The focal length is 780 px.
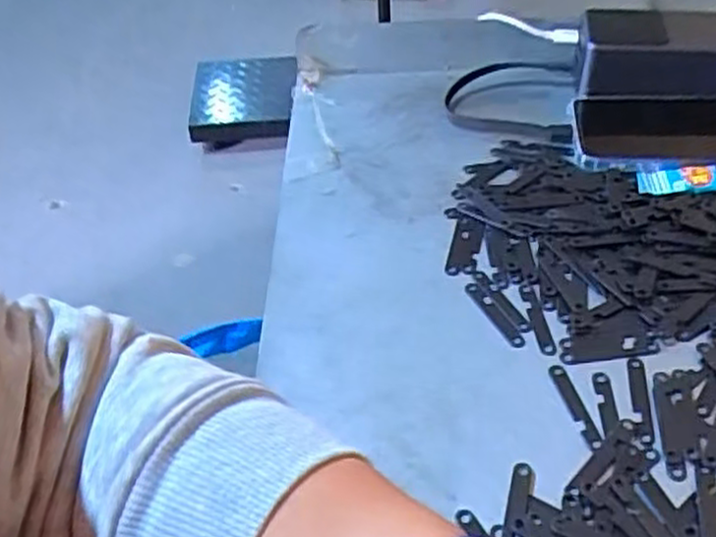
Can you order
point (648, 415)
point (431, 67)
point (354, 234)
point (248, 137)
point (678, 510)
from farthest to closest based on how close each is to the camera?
point (248, 137) → point (431, 67) → point (354, 234) → point (648, 415) → point (678, 510)

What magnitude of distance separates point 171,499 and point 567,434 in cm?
18.9

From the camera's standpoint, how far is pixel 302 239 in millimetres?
479

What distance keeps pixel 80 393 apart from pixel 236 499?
3.18 inches

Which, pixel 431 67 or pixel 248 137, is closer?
pixel 431 67

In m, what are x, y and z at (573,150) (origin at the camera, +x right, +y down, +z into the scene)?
(0.144, -0.078, 0.519)

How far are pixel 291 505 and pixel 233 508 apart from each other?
2.0cm

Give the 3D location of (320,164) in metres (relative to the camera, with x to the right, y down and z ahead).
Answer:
(-0.026, -0.071, 0.537)

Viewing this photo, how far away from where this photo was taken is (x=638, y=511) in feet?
1.103

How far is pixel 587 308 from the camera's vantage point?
42.3 centimetres

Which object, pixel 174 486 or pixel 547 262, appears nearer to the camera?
pixel 174 486

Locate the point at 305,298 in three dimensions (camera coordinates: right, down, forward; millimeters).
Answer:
(-30, 17, 446)

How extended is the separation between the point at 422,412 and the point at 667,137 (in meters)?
0.321

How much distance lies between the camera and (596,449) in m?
0.362

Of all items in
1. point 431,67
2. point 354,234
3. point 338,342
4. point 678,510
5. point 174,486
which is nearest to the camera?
point 174,486

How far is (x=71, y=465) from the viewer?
29.7 centimetres

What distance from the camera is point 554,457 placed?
0.359 meters

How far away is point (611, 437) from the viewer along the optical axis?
36.5cm

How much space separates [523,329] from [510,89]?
0.811ft

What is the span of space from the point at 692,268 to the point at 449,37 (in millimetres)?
284

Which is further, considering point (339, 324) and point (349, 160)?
point (349, 160)

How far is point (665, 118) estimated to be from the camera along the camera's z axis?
0.564 m

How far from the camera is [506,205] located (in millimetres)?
489
